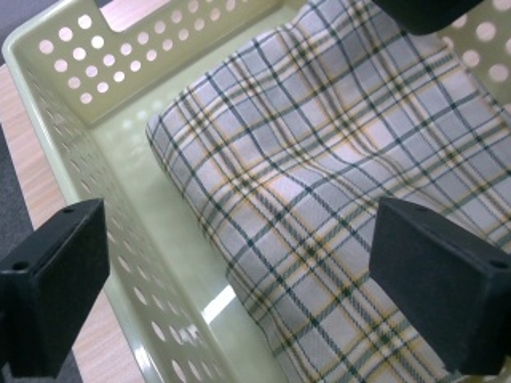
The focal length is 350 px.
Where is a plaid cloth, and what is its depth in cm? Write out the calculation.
Location: (342, 115)
Opposite edges: (233, 288), (502, 111)
Size in the image = sqrt((502 - 233)^2 + (288 - 111)^2) = 322 px
Physical size: about 15.5 cm
Depth = focal length * physical size / size in the image = 350 * 15.5 / 322 = 16.8 cm
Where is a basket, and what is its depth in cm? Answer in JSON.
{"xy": [98, 75], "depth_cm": 25.4}
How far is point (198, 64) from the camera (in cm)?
27.8
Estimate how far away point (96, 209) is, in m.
0.092
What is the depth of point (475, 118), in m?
0.170
